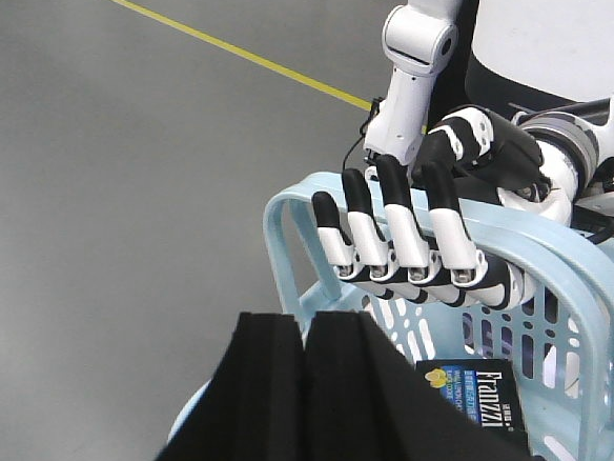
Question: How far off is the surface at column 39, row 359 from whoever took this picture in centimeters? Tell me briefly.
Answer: 130.6 cm from the camera.

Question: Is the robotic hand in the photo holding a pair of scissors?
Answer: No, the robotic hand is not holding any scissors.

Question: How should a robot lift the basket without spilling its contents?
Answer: It should close its fingers securely around the handle and raise the basket slowly while keeping it level.

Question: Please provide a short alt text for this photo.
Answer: A black and white robotic hand rests on the handle of a light blue plastic basket above a grey floor.

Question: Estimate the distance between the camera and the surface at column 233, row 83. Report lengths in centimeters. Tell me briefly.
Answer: Close to 236.8 cm.

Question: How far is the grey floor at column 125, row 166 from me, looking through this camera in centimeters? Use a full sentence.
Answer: The camera is 190.4 cm from the grey floor at column 125, row 166.

